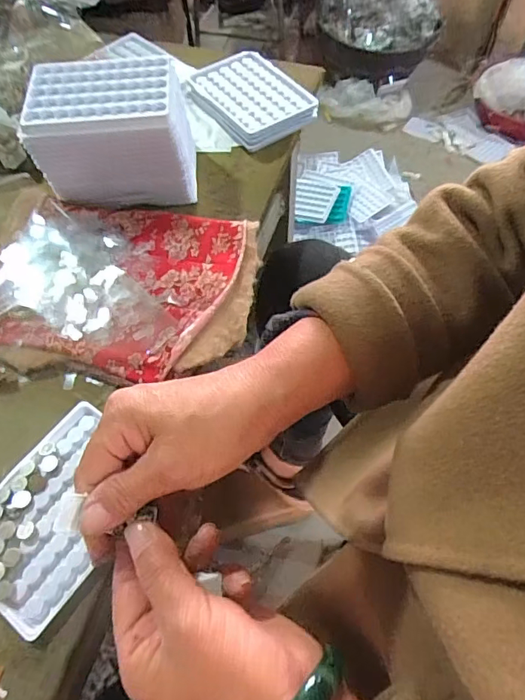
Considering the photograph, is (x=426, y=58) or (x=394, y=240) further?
(x=426, y=58)

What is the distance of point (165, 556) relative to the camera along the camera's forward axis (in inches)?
9.33

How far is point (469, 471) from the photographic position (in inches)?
8.21

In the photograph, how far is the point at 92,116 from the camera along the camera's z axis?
0.385m

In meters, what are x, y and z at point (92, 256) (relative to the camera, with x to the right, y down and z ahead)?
(-0.150, -0.083, 0.418)

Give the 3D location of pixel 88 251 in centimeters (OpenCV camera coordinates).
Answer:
(-15.4, -8.7, 42.0)

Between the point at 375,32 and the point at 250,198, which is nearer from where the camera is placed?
the point at 250,198

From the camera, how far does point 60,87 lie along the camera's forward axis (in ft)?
1.321

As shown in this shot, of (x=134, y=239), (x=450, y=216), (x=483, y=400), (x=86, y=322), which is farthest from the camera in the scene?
(x=134, y=239)

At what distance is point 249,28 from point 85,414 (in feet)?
6.339

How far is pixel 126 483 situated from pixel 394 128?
1707 millimetres

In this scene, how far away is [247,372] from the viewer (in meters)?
0.254

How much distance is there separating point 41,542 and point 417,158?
161.8 cm

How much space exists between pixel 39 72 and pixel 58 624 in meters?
0.433

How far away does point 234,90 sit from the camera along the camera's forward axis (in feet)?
1.721

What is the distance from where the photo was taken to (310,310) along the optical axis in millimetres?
277

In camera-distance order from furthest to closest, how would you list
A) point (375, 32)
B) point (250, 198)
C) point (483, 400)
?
point (375, 32)
point (250, 198)
point (483, 400)

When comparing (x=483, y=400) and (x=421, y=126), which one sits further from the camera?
(x=421, y=126)

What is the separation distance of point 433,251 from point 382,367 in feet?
0.254

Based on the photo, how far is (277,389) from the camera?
0.246 metres

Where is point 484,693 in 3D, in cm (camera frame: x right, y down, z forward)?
(8.0, 12.3, 17.0)

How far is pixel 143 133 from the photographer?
0.387 m

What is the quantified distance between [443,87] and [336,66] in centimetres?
42.0
